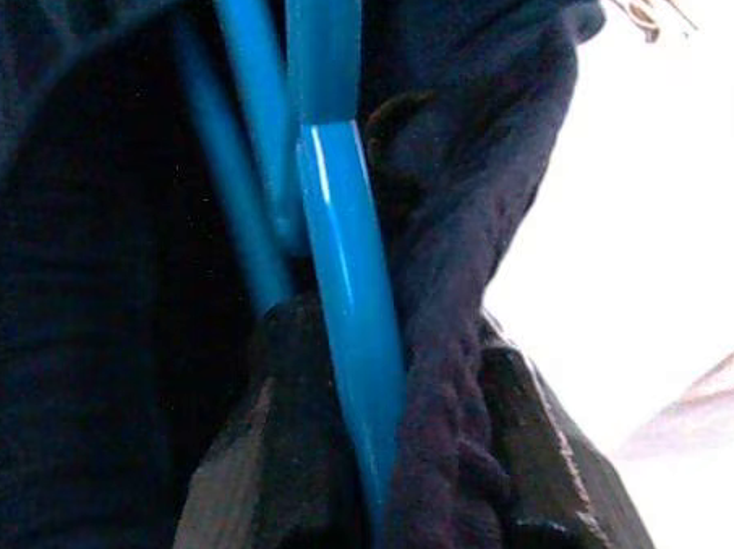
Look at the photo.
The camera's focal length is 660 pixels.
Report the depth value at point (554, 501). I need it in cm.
6.0 cm
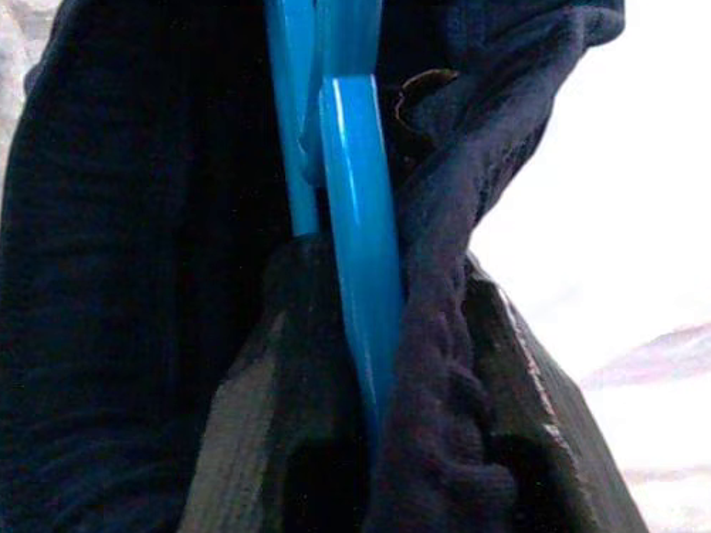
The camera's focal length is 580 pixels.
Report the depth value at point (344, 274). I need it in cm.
6.7 cm
